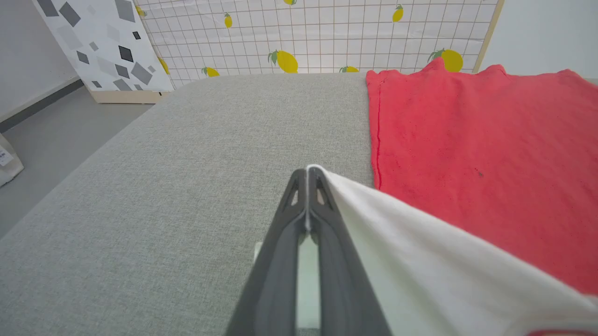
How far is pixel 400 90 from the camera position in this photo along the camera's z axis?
33.0cm

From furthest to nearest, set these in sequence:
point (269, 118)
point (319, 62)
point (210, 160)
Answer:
point (319, 62), point (269, 118), point (210, 160)

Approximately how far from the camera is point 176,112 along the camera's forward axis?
35.8 centimetres

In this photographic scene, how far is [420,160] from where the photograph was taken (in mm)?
217

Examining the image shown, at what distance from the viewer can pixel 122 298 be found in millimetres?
160

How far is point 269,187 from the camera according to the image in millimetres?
215

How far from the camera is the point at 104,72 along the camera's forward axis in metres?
1.14

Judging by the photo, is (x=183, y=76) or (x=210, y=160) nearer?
(x=210, y=160)

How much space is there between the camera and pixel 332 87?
0.36 meters

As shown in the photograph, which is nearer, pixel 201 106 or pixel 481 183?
pixel 481 183

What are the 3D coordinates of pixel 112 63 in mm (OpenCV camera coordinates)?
(-898, -471, 1089)

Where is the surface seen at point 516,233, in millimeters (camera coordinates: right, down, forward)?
(159, 53, 158)

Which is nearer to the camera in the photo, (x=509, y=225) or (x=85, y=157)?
(x=509, y=225)

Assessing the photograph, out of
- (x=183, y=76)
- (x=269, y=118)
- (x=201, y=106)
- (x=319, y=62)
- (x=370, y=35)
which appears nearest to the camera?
(x=269, y=118)

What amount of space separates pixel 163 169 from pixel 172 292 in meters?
0.14

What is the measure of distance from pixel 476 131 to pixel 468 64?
29.73 inches

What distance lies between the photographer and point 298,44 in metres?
0.86

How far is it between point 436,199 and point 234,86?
14.19 inches

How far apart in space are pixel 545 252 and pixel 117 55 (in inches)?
57.84

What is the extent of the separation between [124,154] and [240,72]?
79.0 cm

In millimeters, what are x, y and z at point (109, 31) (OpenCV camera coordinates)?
(-820, -565, 967)

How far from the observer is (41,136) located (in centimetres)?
109.3

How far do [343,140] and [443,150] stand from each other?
0.10 metres
